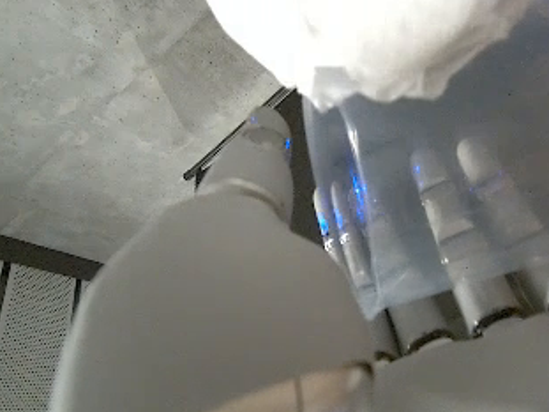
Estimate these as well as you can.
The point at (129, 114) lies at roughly 1.07 metres from the camera.
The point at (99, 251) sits 1.46 metres from the camera.
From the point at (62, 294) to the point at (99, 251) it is 0.16 metres.
